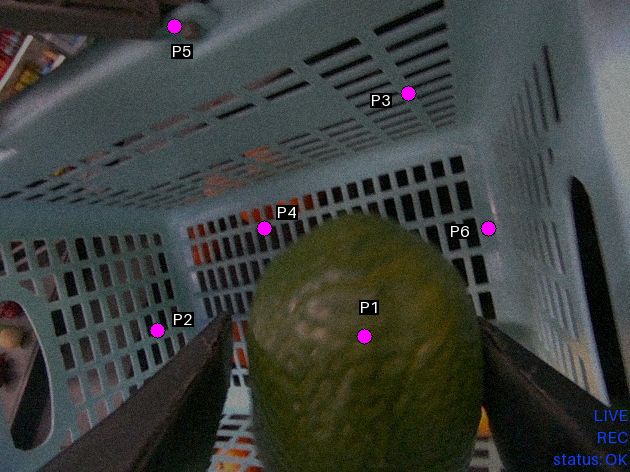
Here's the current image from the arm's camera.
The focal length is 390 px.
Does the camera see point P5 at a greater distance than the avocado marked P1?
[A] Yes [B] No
A
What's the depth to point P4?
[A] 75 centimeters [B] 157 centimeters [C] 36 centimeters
C
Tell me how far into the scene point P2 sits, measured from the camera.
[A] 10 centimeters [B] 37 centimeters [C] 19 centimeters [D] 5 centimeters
B
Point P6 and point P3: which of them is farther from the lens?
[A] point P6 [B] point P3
A
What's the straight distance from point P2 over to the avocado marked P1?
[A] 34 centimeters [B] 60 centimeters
A
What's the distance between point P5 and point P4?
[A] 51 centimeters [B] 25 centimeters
B
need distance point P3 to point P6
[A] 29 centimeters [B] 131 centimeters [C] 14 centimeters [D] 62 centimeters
C
